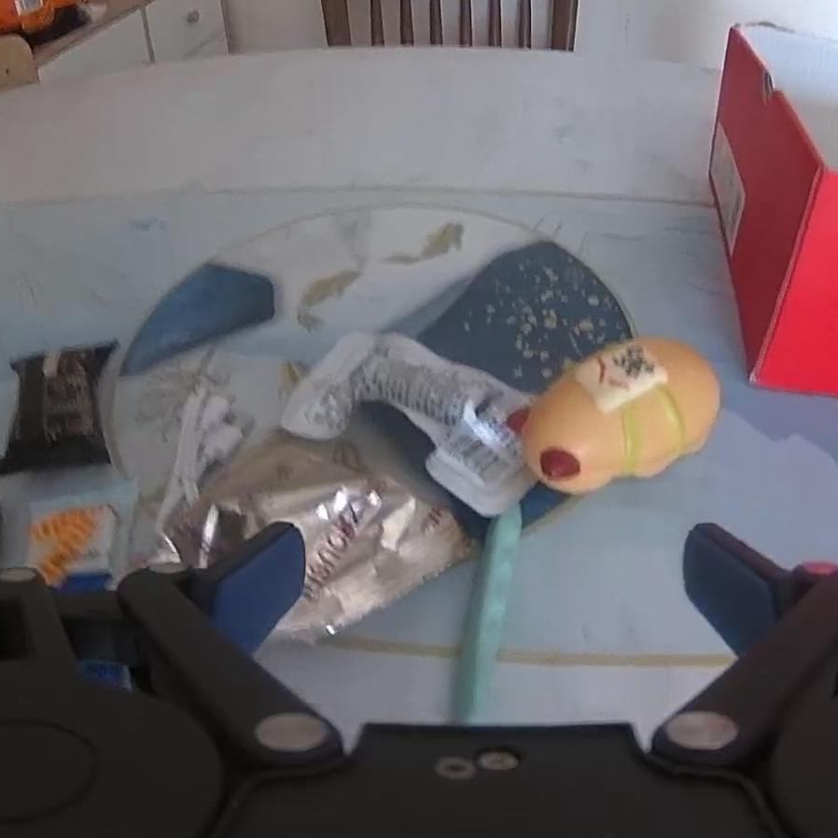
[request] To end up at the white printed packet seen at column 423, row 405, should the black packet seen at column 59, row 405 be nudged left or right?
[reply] right
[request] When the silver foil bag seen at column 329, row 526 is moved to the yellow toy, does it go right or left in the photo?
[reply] right
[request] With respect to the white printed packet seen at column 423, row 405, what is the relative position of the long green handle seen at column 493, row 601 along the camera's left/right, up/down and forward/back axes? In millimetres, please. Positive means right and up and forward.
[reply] 26, -62, -41
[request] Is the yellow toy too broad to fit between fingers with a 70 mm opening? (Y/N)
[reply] N
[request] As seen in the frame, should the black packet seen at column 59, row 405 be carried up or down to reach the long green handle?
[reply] down
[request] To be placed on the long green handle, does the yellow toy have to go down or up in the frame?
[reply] down
